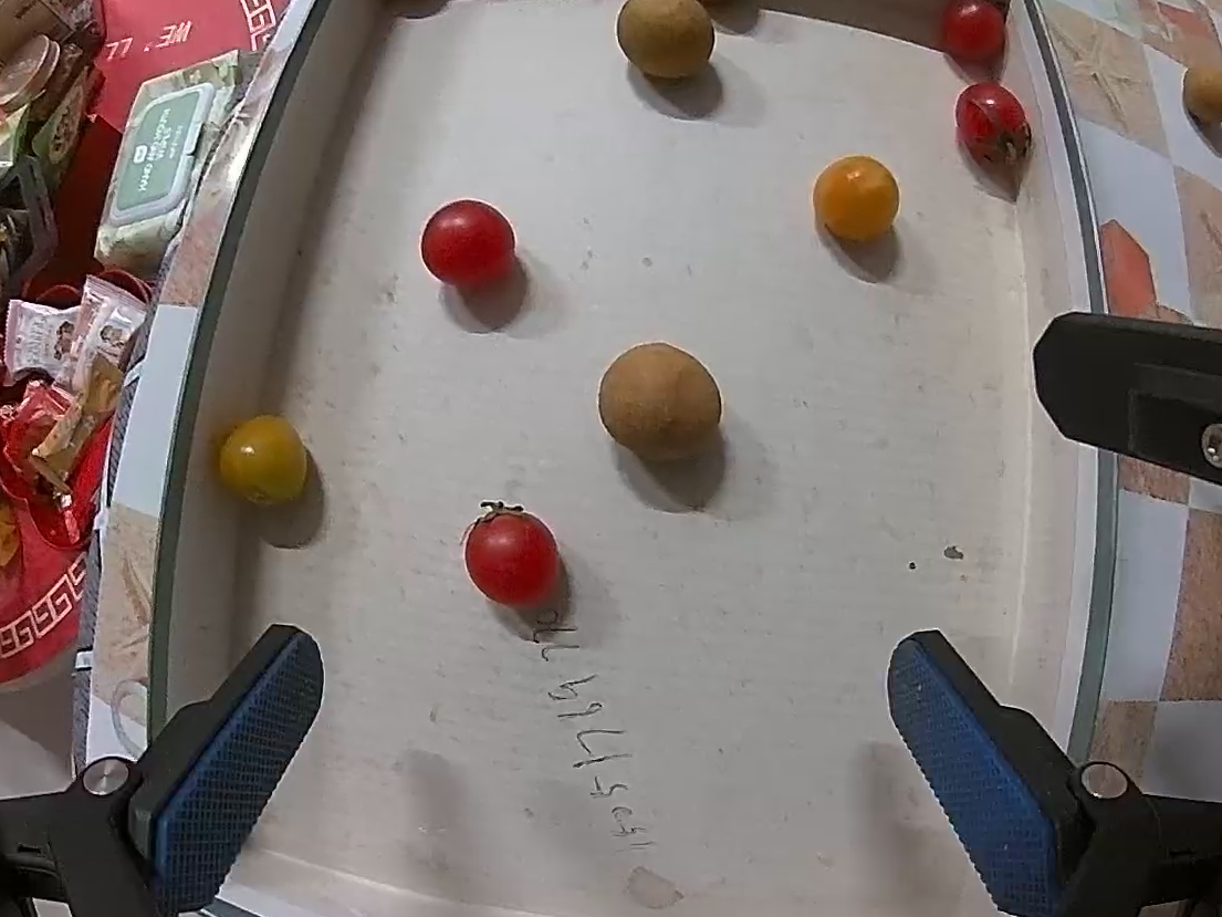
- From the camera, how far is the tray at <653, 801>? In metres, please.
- 0.144 m
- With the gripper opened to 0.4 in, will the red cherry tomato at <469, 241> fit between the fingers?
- Nope
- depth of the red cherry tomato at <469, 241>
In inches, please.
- 5.9 in
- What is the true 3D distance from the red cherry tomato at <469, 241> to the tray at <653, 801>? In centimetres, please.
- 13.7 cm
